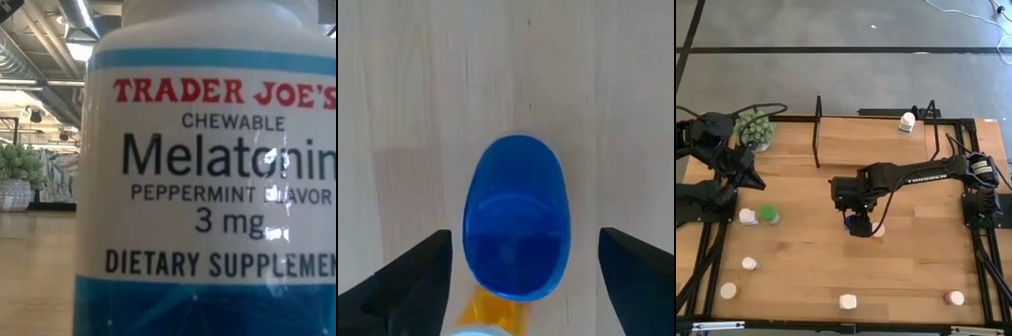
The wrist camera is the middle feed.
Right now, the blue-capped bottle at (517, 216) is 11 mm from the gripper tips.
